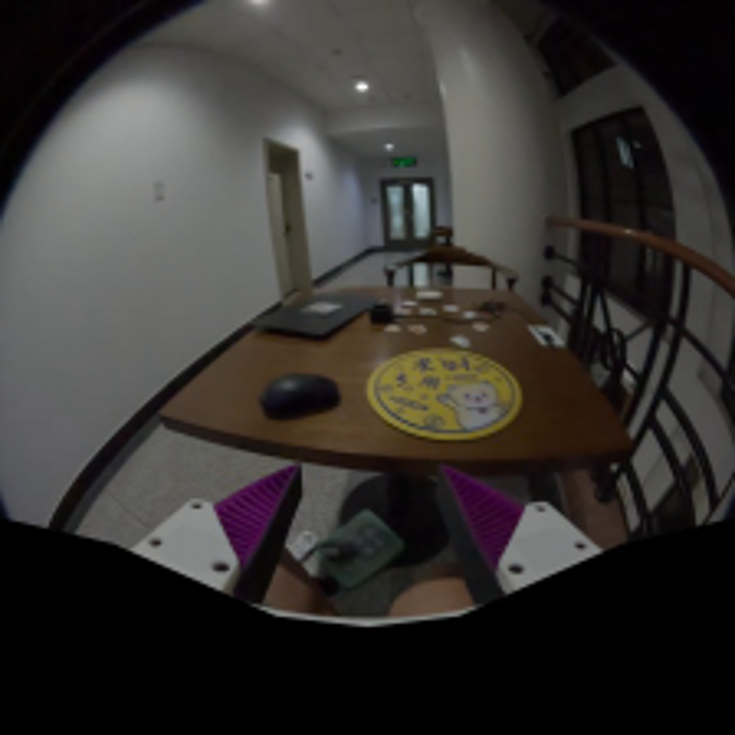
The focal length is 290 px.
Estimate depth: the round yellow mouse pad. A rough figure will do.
15 inches

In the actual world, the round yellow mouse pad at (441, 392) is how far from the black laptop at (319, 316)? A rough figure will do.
15 inches

